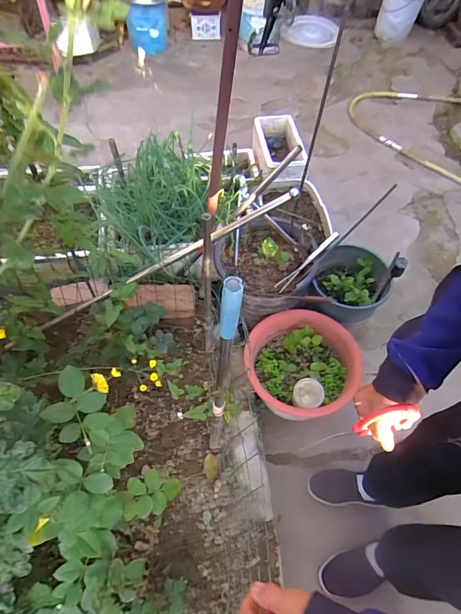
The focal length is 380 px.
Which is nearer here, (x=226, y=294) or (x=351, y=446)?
(x=226, y=294)

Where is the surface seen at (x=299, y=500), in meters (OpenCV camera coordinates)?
(0.219, 0.612, 1.185)

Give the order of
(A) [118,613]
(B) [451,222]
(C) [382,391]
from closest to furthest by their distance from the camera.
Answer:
(C) [382,391] < (A) [118,613] < (B) [451,222]

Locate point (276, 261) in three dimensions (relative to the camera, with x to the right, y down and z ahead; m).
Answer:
(0.160, -0.156, 1.290)

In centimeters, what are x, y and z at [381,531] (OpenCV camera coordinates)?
(44.2, 65.9, 110.1)

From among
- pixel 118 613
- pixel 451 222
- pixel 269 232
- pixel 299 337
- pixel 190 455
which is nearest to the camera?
pixel 118 613

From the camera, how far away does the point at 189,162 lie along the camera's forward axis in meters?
1.520

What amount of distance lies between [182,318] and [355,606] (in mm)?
978

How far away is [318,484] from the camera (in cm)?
120.7

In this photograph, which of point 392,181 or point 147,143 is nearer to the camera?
point 147,143

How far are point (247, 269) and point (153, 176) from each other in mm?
555

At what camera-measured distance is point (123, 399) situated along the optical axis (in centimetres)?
122.7

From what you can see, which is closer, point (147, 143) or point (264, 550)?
point (264, 550)

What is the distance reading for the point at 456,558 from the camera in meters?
0.714

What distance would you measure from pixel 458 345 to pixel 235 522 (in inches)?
31.73

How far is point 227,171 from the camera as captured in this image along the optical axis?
64.06 inches

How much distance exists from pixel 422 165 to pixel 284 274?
1.628 meters

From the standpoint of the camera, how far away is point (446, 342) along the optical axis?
0.482 meters

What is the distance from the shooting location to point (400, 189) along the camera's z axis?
6.962 feet

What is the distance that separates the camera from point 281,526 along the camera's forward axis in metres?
1.140

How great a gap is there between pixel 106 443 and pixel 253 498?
1.969 feet

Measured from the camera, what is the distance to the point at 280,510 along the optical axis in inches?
45.90

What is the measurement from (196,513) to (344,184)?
1.874m
